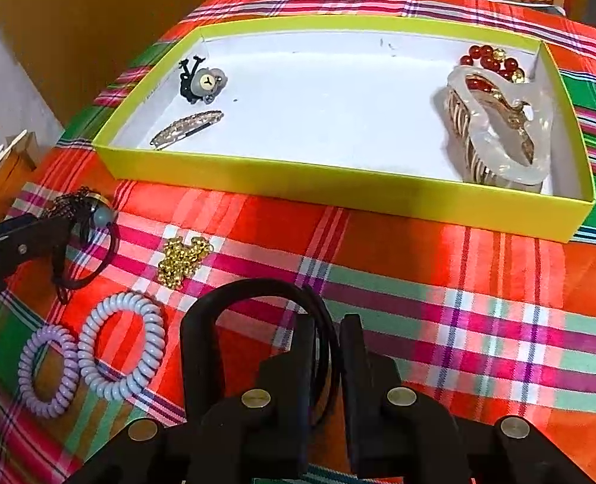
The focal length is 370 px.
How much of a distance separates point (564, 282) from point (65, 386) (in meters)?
0.248

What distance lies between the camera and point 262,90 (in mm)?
242

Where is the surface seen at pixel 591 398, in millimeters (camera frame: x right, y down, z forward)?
(120, 67, 105)

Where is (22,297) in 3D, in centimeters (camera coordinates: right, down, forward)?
(-18.5, 3.7, 19.2)

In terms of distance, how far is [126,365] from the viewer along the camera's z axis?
0.512 feet

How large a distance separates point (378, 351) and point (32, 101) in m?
1.259

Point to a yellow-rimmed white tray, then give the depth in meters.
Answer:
[344,178], 0.156 meters

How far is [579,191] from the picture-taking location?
0.432 ft

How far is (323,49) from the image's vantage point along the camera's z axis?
25.3cm

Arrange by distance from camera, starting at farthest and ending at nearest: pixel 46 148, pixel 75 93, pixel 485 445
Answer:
pixel 46 148 → pixel 75 93 → pixel 485 445

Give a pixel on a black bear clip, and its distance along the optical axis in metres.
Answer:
[201,82], 0.230 metres

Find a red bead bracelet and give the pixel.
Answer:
[493,65]

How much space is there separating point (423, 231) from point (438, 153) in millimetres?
51

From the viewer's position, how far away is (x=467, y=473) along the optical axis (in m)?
0.051

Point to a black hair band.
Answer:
[261, 289]

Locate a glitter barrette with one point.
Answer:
[187,128]

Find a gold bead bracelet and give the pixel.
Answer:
[182,261]

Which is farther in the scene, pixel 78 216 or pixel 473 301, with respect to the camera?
pixel 78 216

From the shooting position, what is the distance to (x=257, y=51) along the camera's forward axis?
270 mm

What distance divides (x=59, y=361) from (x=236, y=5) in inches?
15.52

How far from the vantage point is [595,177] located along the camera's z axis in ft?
0.519

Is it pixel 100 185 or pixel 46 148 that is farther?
pixel 46 148

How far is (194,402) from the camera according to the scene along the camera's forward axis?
10.7 centimetres
